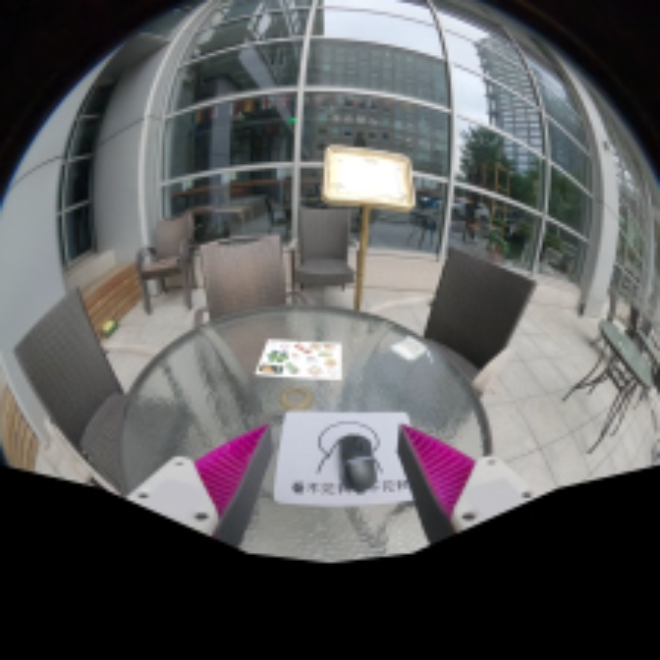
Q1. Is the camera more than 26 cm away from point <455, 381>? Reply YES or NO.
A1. YES

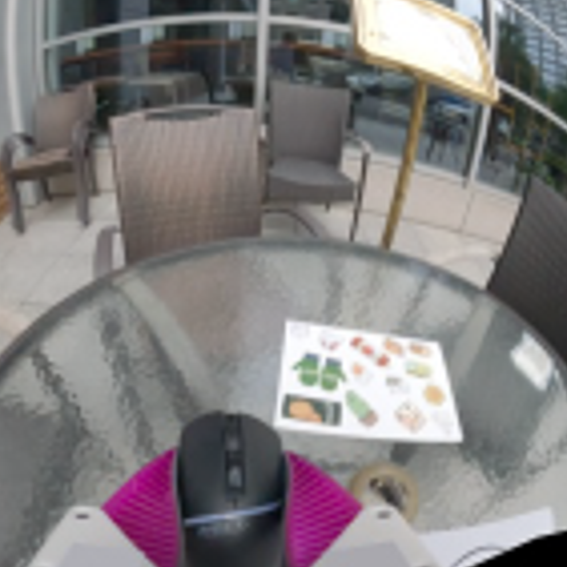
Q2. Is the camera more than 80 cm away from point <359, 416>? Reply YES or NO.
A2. NO

